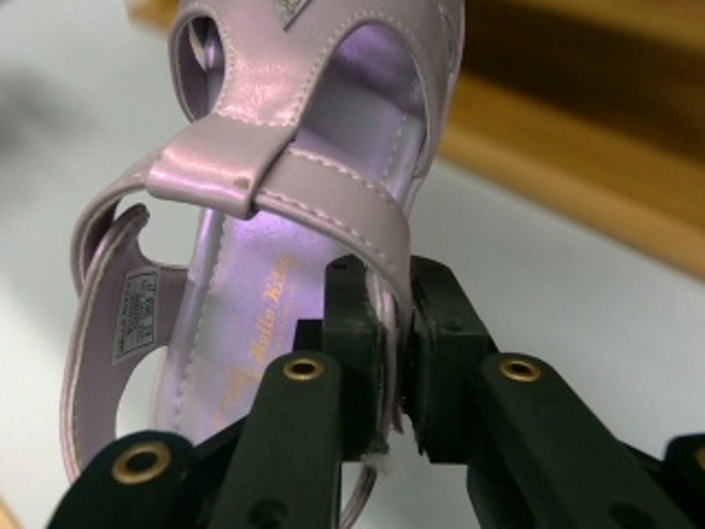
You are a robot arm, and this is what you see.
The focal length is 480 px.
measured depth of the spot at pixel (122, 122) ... 33.7 cm
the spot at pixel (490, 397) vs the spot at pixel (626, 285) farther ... The spot at pixel (626, 285)
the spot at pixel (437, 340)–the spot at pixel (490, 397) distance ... 1.2 cm
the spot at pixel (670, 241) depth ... 22.5 cm
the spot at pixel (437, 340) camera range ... 7.6 cm
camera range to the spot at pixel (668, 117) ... 27.0 cm
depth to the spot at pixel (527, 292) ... 23.1 cm
